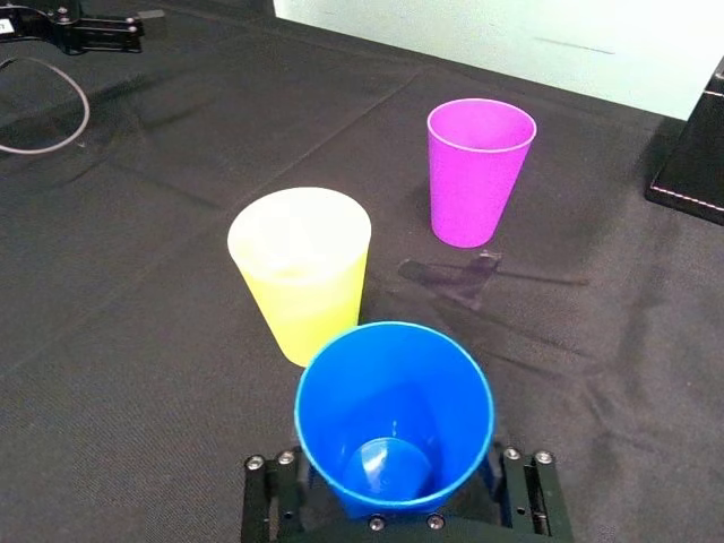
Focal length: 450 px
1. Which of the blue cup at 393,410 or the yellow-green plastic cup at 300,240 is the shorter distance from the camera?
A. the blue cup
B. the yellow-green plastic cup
A
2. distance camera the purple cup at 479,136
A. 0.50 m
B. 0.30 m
B
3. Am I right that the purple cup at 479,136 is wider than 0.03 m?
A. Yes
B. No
A
